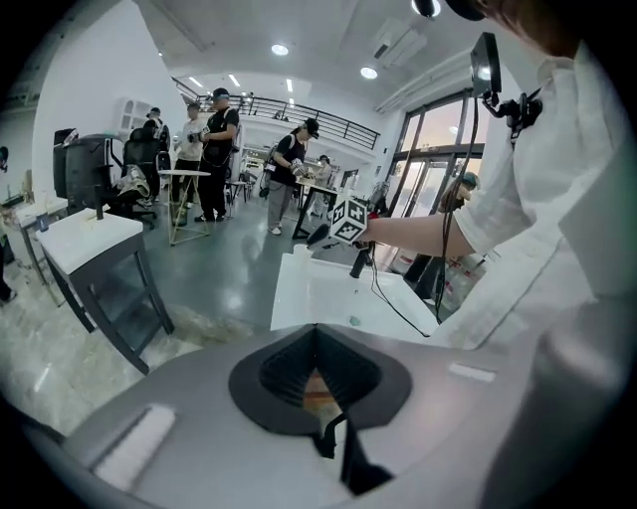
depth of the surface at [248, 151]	4.6 m
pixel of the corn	No corn in view
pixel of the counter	[318, 292]
